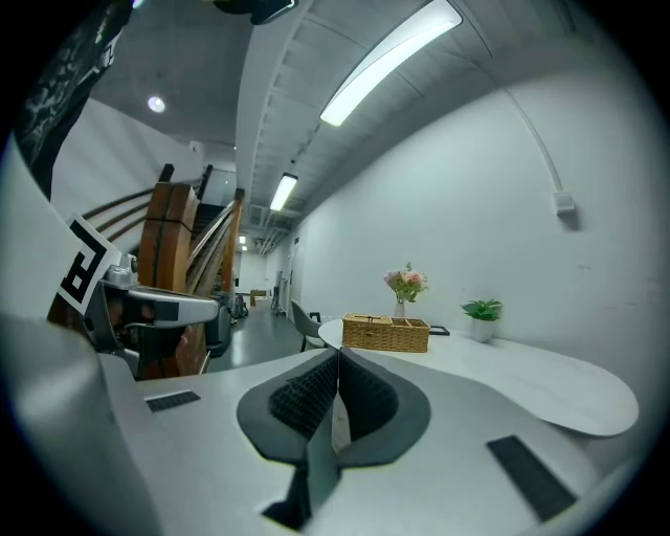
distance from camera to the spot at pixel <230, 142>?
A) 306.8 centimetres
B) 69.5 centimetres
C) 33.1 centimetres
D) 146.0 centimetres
A
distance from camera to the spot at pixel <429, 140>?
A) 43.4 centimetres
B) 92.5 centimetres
B
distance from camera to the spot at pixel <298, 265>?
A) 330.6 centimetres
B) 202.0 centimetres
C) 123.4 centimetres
A
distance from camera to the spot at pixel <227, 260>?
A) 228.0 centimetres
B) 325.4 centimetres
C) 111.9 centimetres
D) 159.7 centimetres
A
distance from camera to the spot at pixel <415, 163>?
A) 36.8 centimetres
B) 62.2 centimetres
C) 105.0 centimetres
C
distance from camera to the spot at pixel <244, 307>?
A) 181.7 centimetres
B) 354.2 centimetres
B
